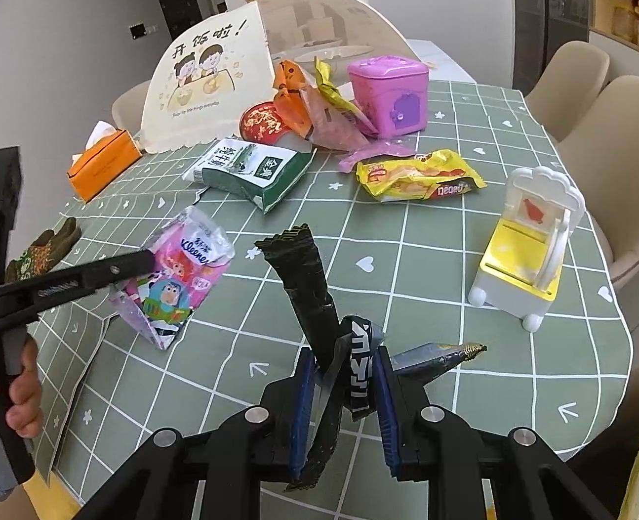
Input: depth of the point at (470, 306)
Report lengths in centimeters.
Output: roughly 18.1 cm
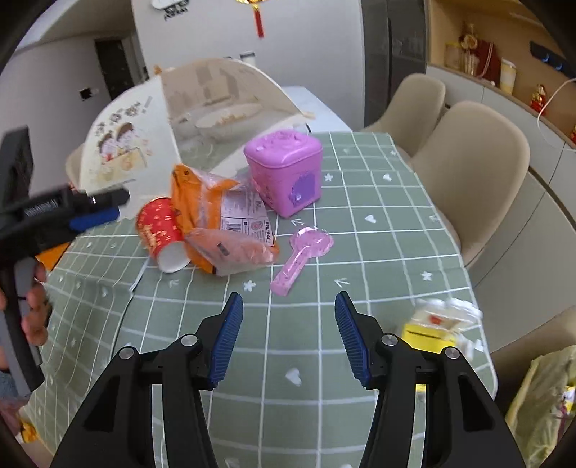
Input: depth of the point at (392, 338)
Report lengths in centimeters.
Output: roughly 7.3 cm
